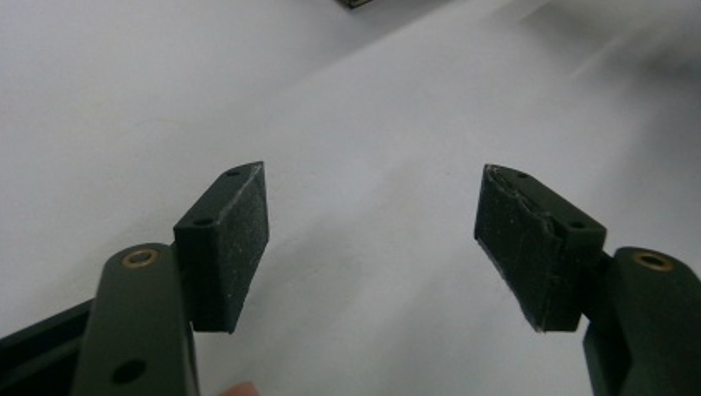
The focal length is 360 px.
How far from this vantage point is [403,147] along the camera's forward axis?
0.511 feet

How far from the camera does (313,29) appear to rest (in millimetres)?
181

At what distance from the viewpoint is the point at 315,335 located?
0.118m

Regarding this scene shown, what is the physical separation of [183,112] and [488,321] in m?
0.144

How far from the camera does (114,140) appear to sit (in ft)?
0.459

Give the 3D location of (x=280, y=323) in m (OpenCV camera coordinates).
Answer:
(-0.023, 0.041, 0.119)

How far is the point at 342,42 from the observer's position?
0.179 meters

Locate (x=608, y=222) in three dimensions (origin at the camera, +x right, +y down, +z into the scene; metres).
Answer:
(0.109, 0.010, 0.152)

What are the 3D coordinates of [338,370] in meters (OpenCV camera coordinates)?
(-0.004, 0.055, 0.115)

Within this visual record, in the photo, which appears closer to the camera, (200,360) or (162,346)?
(162,346)

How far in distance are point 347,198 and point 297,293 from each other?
4.1cm

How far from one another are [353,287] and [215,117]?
0.090 meters

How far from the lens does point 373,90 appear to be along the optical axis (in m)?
0.167

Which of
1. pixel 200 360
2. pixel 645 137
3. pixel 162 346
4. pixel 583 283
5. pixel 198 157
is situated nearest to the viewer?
pixel 162 346

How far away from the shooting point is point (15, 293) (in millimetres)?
113

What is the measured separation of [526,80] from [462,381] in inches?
5.81

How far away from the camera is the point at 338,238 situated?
0.439 feet

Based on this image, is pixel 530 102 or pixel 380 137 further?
pixel 530 102

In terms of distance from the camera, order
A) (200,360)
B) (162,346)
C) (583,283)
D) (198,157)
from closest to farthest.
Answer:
(162,346) < (583,283) < (200,360) < (198,157)

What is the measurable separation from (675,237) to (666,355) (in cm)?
14.1

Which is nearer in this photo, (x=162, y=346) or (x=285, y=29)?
(x=162, y=346)

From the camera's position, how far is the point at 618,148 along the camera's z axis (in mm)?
172

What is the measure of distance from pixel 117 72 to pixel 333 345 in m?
0.144
